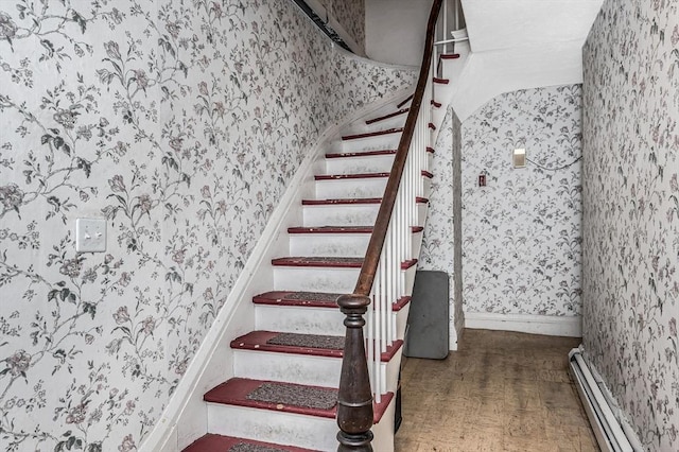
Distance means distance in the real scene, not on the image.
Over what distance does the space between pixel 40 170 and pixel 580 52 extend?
3758mm

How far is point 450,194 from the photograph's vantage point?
160 inches

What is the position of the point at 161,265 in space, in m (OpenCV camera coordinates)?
(-0.75, 0.17, 1.87)

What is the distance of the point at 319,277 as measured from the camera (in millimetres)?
2688

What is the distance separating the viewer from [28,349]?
1.30m

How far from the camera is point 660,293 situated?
1.78m

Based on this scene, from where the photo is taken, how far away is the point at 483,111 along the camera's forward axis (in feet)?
14.8

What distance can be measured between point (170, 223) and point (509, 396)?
2421 millimetres

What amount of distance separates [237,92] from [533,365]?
9.86 feet

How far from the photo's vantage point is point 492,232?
4.47 meters

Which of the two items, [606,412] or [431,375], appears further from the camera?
[431,375]

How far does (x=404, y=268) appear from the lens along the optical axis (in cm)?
241

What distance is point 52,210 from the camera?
4.57ft

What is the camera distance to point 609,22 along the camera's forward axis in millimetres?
2660

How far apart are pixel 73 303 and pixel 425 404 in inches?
85.8

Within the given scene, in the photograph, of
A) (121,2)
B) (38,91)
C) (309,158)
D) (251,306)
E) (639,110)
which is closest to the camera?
(38,91)

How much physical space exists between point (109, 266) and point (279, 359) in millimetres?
965

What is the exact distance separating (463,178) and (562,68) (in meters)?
1.33

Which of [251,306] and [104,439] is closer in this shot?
[104,439]

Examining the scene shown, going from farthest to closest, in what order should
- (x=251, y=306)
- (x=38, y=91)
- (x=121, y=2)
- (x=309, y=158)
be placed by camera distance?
(x=309, y=158) > (x=251, y=306) > (x=121, y=2) > (x=38, y=91)

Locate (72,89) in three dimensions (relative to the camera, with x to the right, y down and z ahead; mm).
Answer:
(-891, -455, 1472)

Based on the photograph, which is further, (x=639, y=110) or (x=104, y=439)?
(x=639, y=110)

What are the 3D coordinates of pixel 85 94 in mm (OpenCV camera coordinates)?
(-875, -451, 1518)
